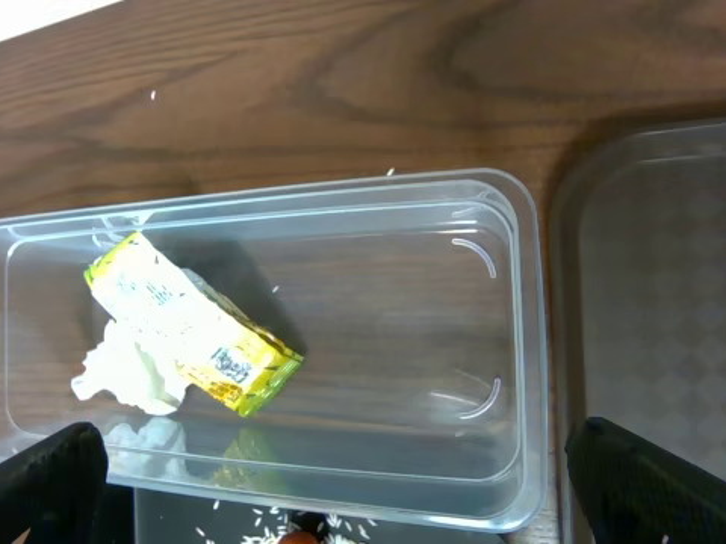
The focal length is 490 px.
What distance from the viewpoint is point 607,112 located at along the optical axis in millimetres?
262

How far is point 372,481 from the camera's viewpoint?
0.781 feet

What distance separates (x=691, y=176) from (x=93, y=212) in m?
0.31

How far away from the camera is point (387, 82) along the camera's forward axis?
11.72 inches

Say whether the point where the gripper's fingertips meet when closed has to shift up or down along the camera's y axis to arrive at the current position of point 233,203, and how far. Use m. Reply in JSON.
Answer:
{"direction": "up", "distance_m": 0.066}

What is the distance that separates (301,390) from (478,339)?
11.2cm

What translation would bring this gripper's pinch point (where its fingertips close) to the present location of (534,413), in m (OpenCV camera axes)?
(0.066, 0.016, 0.079)

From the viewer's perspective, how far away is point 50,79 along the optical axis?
0.38m

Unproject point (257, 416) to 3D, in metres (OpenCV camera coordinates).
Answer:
(-0.068, 0.093, 0.313)

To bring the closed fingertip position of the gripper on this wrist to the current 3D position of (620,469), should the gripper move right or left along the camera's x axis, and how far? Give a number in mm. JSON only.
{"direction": "right", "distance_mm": 47}

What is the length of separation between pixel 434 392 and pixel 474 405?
0.02 m

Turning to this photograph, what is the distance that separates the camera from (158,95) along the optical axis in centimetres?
34.9

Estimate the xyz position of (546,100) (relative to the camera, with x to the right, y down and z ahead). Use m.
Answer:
(0.099, -0.093, 0.271)

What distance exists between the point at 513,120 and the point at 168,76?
241mm

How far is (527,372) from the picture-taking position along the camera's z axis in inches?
6.93

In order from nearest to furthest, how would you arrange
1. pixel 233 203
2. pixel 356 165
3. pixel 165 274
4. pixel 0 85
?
pixel 233 203
pixel 165 274
pixel 356 165
pixel 0 85

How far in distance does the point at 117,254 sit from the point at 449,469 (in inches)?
8.87

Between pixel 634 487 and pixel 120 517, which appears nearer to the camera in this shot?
pixel 634 487

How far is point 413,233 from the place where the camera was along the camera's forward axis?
28.8 centimetres

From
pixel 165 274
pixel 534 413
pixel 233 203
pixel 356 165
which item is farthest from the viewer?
pixel 356 165

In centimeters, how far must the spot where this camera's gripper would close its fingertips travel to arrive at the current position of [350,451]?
21.2

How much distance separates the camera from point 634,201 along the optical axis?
255mm

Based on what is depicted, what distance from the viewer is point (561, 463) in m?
0.26

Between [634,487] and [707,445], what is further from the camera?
[707,445]

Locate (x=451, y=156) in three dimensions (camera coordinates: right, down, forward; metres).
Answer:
(0.050, -0.066, 0.285)

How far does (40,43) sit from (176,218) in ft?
0.86

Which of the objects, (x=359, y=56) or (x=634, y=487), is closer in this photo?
(x=634, y=487)
